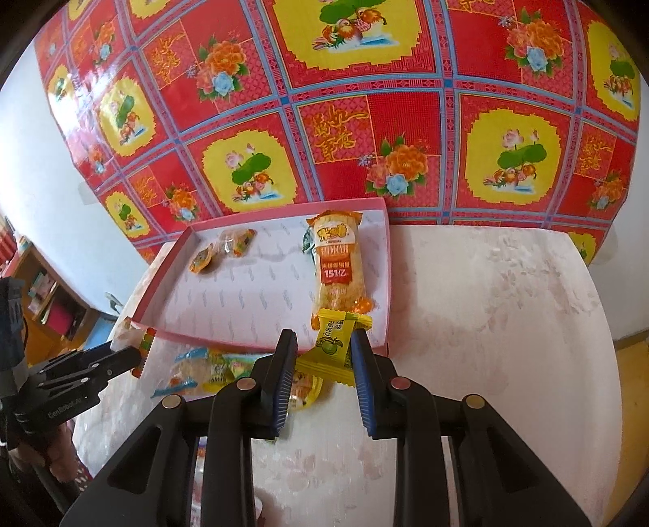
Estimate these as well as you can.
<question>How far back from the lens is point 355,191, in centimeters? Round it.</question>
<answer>26 centimeters</answer>
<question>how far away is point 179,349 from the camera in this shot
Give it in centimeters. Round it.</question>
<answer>22 centimeters</answer>
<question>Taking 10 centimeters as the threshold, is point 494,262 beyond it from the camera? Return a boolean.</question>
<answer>True</answer>
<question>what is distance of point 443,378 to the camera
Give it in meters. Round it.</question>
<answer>0.15 meters</answer>
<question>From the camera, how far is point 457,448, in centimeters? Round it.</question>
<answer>5 centimeters</answer>
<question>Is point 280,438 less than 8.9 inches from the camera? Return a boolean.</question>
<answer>True</answer>
